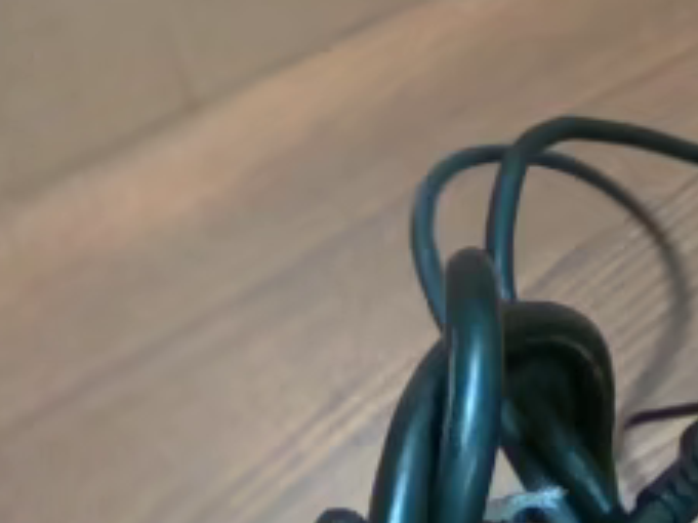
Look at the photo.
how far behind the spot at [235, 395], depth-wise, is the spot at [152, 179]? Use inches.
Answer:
approximately 4.4 inches
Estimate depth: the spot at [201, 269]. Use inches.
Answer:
approximately 23.8 inches
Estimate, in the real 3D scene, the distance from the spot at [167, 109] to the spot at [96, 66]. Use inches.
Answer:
approximately 2.5 inches
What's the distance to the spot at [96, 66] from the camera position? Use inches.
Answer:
approximately 25.2 inches
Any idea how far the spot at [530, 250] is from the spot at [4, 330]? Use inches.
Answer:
approximately 12.1 inches
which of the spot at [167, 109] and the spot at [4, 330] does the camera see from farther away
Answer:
the spot at [167, 109]
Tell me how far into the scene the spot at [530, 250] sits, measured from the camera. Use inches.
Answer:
approximately 22.7 inches
